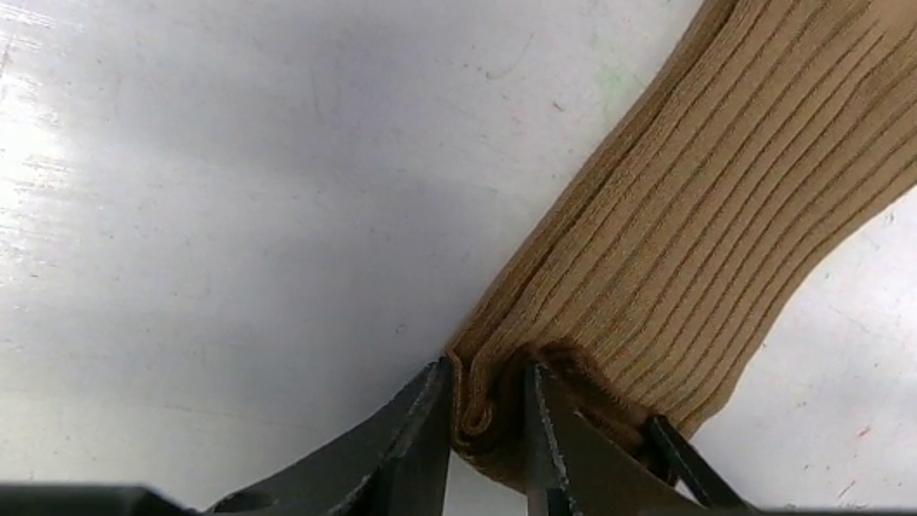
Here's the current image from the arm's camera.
How much further along its pointing direction must the tool tip go to reach the level of the sock at pixel (774, 137)?
A: 1.9 in
B: 1.1 in
Answer:
A
Does the end effector need a leftward or rightward shift to align with the sock at pixel (774, 137)?
A: right
B: left
Answer:
A
